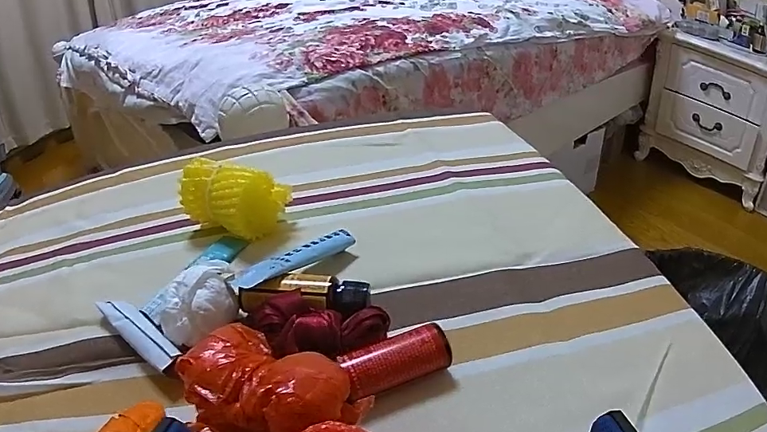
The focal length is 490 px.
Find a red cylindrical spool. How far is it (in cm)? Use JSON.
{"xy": [399, 362], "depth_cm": 21.6}
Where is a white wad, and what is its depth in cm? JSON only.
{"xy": [200, 302], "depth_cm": 23.3}
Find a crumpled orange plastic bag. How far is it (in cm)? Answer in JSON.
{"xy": [264, 386], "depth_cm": 17.5}
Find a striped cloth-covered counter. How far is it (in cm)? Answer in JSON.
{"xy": [542, 230], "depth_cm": 31.8}
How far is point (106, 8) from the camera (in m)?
2.032
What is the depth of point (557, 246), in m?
0.304
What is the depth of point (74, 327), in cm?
26.6
